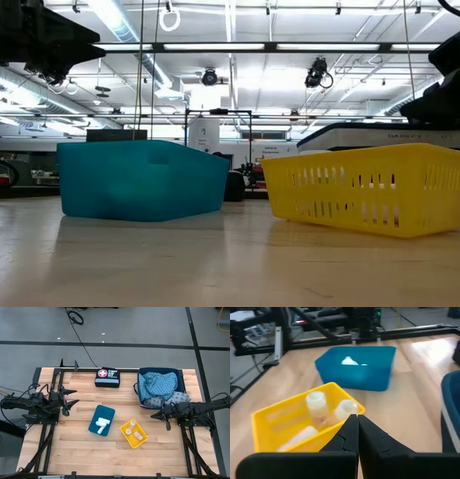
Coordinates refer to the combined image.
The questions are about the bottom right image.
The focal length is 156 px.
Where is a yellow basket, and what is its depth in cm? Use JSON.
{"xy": [279, 421], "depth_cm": 27.8}
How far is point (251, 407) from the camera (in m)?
0.37
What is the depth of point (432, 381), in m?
0.37
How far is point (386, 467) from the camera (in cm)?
5.7
